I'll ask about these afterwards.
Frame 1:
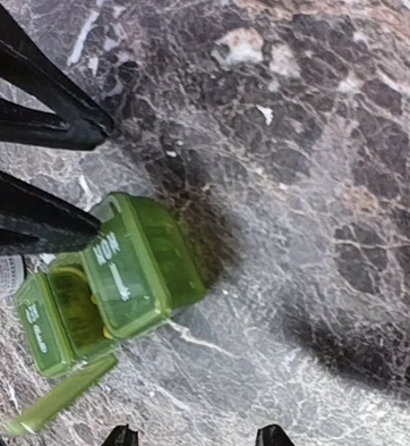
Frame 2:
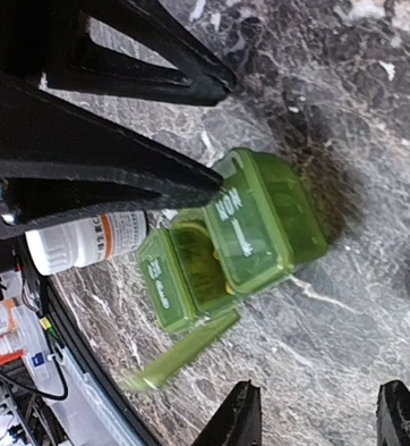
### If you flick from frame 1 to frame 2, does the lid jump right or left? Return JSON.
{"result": "right"}

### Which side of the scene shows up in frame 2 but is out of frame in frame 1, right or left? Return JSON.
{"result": "left"}

